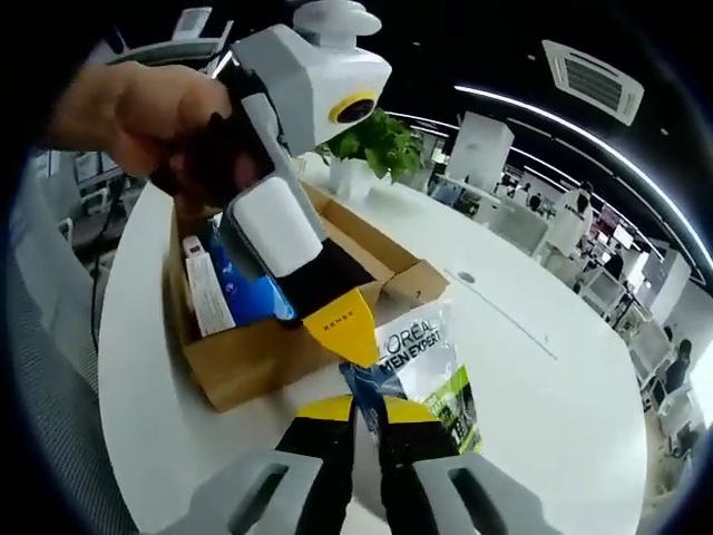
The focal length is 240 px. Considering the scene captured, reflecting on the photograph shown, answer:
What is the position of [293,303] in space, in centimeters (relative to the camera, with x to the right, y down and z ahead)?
(-2.8, 0.7, 8.6)

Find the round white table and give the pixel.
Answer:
[558,424]

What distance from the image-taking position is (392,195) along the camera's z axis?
0.884 meters

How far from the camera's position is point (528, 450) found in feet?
0.544

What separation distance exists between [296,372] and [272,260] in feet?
0.457

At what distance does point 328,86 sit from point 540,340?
475 mm

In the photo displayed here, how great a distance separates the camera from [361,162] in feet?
2.005

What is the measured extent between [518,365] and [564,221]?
2546 mm

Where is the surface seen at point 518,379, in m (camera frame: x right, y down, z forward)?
(0.208, 0.128, 0.255)

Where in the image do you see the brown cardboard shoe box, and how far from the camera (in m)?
(256, 357), 0.136 m

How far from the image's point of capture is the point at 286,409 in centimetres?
16.9

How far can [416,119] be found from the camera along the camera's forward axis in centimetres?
493.9

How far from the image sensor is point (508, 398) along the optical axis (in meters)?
0.226

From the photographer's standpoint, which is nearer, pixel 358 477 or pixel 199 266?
pixel 358 477

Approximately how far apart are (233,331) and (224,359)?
22 millimetres

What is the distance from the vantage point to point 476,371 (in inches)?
10.02

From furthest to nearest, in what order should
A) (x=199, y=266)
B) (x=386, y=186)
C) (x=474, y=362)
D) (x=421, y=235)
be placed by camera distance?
(x=386, y=186) → (x=421, y=235) → (x=474, y=362) → (x=199, y=266)

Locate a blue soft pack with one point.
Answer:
(251,295)

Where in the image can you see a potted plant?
(379, 139)

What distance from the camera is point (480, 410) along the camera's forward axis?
0.208 metres

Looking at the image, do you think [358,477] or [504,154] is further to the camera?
[504,154]
